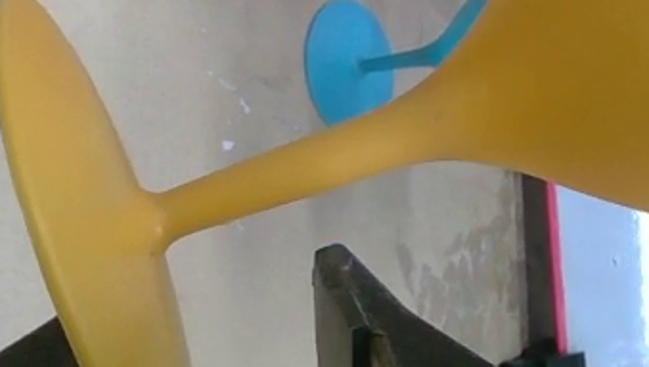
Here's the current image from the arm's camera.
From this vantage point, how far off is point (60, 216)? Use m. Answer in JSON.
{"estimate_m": 0.096}

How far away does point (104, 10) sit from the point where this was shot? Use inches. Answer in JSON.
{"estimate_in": 12.9}

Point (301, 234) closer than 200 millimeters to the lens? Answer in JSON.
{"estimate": false}

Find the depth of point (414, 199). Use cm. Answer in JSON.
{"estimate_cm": 49.3}

